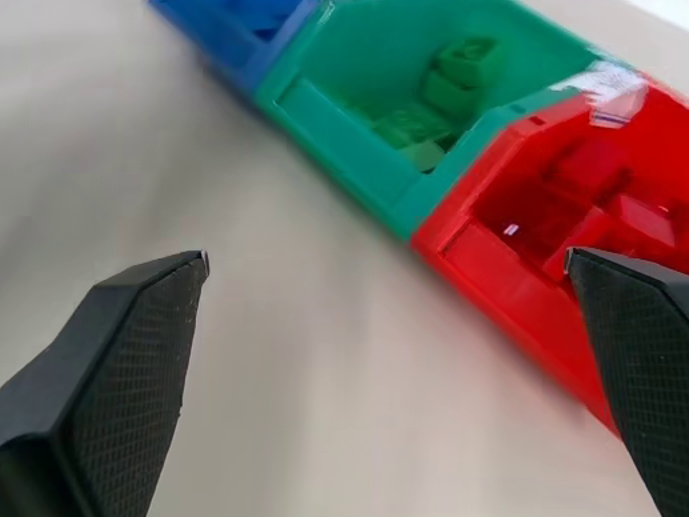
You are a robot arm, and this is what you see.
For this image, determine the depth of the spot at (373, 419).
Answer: 19.6cm
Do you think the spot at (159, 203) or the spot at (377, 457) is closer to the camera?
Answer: the spot at (377, 457)
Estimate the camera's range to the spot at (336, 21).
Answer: 26.8cm
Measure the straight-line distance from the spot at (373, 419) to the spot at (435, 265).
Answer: 7.2cm
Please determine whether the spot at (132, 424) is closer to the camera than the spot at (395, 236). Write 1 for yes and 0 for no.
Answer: 1
